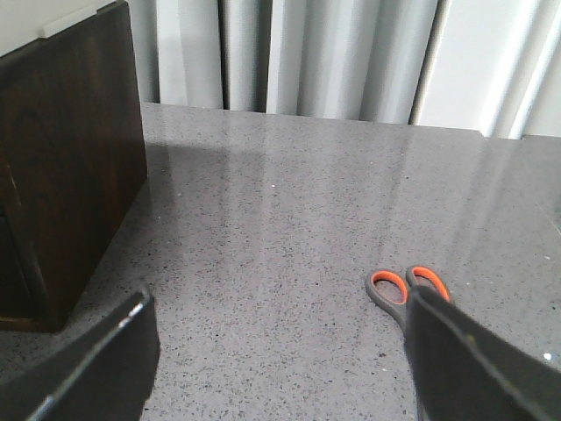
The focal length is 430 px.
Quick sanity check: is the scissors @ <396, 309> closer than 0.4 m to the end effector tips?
yes

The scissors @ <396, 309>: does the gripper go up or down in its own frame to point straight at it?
down

